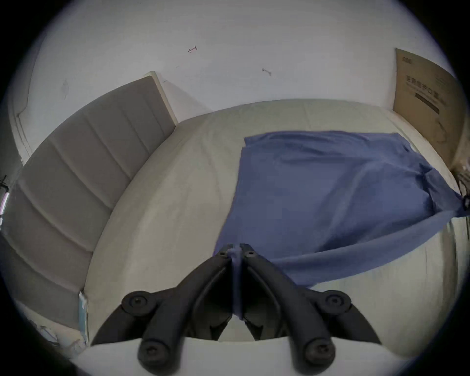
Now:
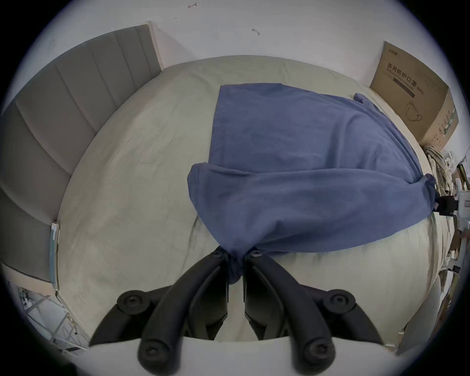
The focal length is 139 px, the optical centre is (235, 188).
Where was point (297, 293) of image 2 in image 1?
on the gripper
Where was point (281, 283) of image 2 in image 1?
on the gripper
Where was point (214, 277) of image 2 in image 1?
on the gripper
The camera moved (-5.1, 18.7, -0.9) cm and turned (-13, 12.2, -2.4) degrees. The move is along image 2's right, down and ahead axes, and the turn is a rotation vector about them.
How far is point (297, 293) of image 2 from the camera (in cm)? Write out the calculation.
In image 1: it moves with the camera, so can't triangulate
Depth by eye ≈ 4.8 cm
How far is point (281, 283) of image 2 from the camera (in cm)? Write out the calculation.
In image 1: it moves with the camera, so can't triangulate
Depth by eye ≈ 5.8 cm
